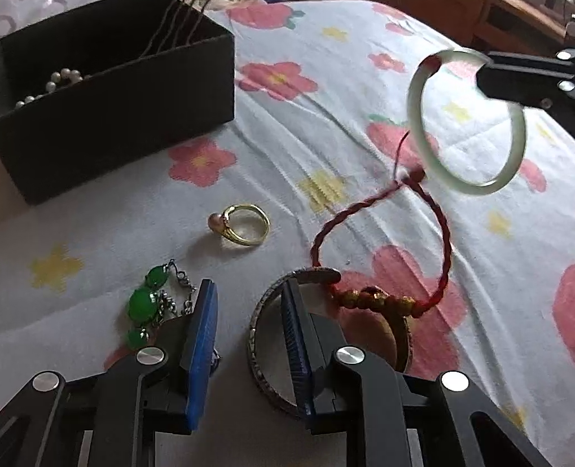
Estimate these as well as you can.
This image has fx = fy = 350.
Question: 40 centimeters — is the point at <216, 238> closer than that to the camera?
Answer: Yes

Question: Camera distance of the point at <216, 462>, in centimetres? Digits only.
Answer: 9.7

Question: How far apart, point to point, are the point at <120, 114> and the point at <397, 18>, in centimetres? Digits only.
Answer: 36.4

